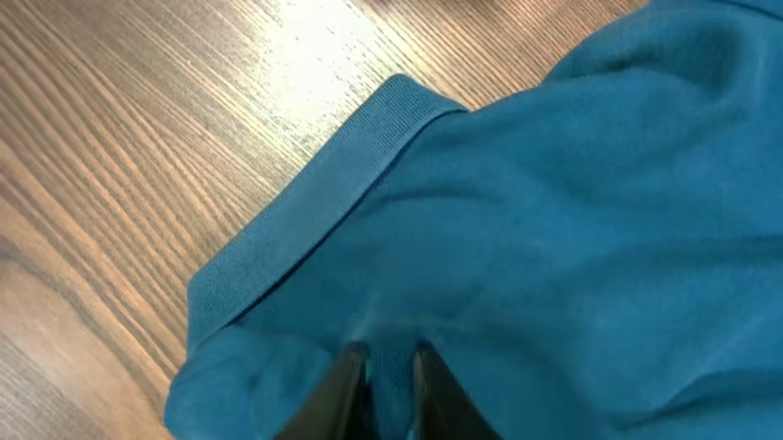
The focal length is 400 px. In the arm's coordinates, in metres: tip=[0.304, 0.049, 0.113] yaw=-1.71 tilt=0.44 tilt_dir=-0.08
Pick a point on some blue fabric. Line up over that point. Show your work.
Blue fabric: at (540, 231)
Going straight down, the gripper lands at: (395, 282)
Gap right in the image ~ 0.072 m
Gap up in the image ~ 0.028 m
Image right, in the arm's axes = (cos(yaw), sin(yaw)) = (cos(-1.71), sin(-1.71)) = (-0.139, -0.990)
Image up, in the arm's axes = (-sin(yaw), cos(yaw)) = (0.990, -0.139)
Move = gap right * image right + gap up * image up = 0.072 * (-0.139, -0.990) + 0.028 * (0.990, -0.139) = (0.018, -0.075) m
Target = tip + move = (0.304, 0.049) + (0.018, -0.075) = (0.322, -0.026) m
Distance to move = sqrt(0.018**2 + (-0.075)**2) = 0.077 m
Already lined up (within 0.02 m)? 0.077 >= 0.02, so no
